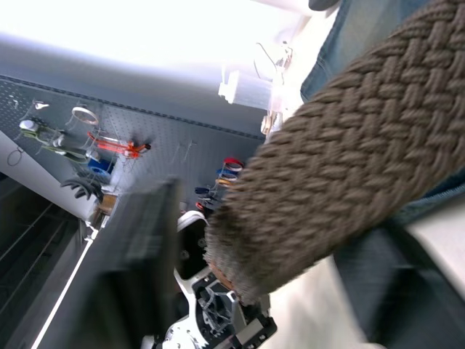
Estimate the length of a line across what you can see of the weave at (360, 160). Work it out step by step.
Actual size ≈ 3.2 cm
Opposite edges: (311, 99), (398, 208)
Size in the image = √((398 - 311)² + (208 - 99)²) = 139 px
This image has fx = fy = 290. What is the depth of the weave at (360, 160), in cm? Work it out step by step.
Depth = focal length · actual size / size in the image = 290 · 3.2 / 139 = 6.7 cm
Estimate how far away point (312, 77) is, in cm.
49.7
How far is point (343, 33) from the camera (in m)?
0.407
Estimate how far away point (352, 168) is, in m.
0.064
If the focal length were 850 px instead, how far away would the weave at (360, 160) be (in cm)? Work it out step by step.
Depth = focal length · actual size / size in the image = 850 · 3.2 / 139 = 19.6 cm
